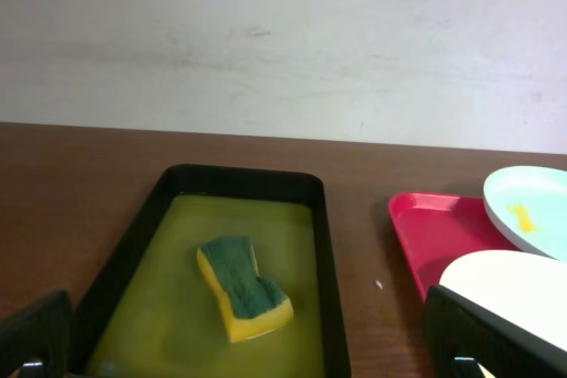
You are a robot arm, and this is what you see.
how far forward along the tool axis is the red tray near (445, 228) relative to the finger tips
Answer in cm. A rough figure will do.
About 27 centimetres
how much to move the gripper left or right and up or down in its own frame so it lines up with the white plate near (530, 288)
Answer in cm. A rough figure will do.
26 centimetres right and 16 centimetres down
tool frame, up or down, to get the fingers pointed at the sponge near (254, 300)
Down
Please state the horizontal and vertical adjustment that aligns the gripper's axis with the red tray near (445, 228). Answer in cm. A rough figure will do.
22 centimetres right and 16 centimetres down
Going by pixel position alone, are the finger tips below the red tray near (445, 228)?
Yes
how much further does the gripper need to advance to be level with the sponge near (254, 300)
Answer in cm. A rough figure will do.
About 14 centimetres
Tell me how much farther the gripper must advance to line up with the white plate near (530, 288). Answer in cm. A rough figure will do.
About 18 centimetres
